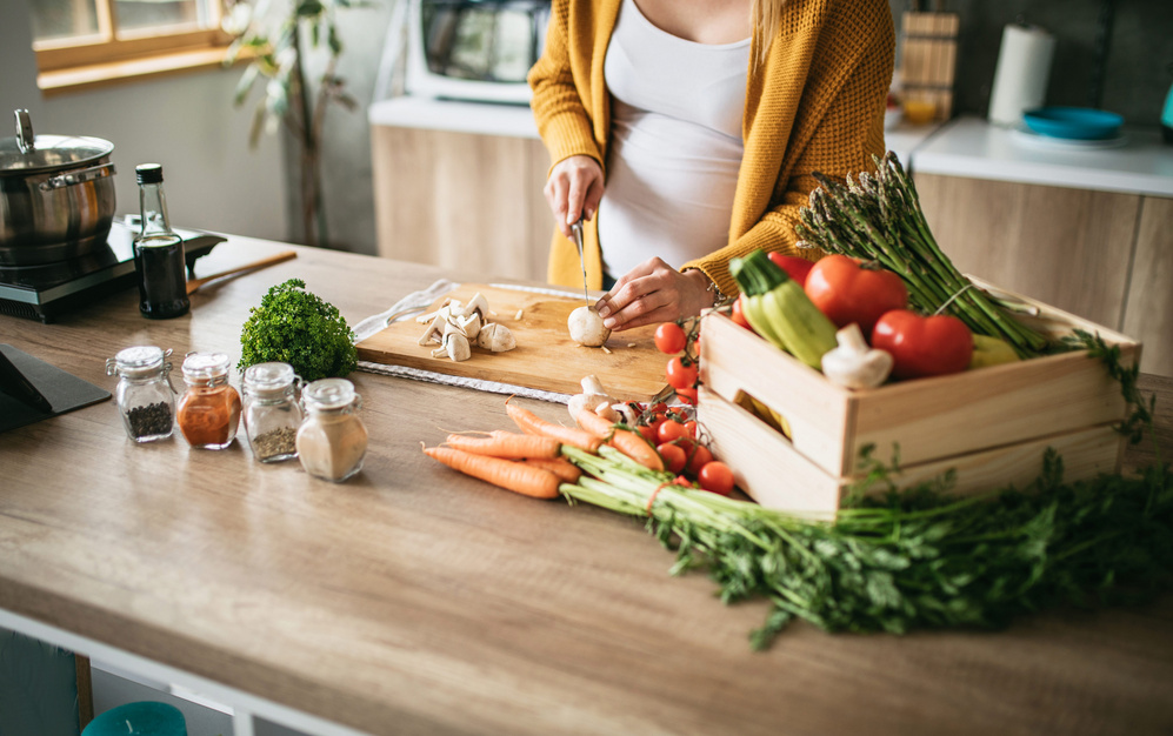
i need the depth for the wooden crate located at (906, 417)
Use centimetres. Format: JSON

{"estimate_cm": 96.7}

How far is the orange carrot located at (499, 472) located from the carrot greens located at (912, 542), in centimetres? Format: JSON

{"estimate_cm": 34.9}

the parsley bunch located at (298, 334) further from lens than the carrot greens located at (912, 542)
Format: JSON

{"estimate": true}

